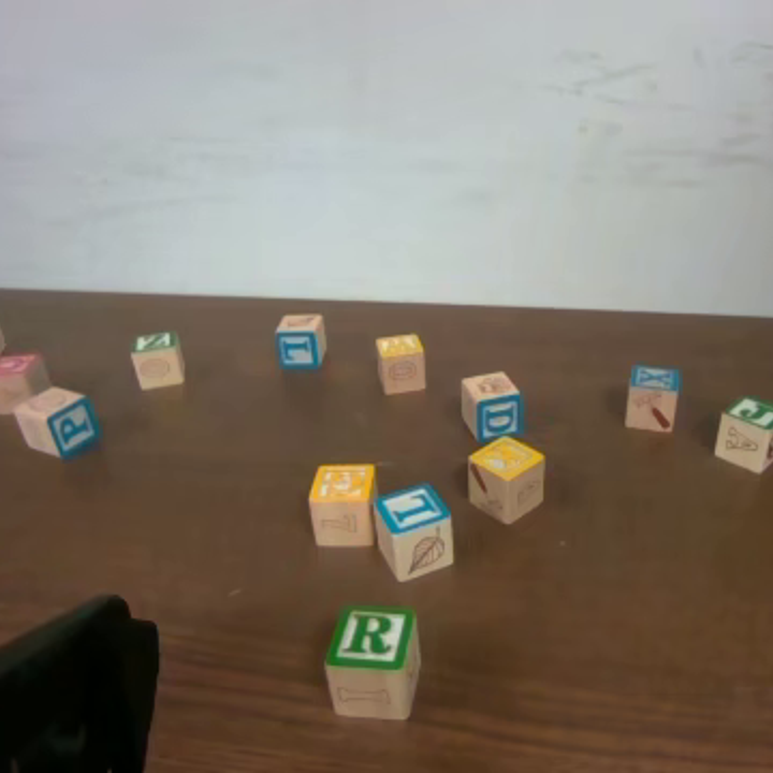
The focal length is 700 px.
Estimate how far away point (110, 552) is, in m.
0.360
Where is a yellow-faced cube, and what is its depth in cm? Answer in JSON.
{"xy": [344, 482], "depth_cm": 35.9}
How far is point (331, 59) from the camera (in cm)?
54.9
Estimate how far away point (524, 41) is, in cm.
52.5
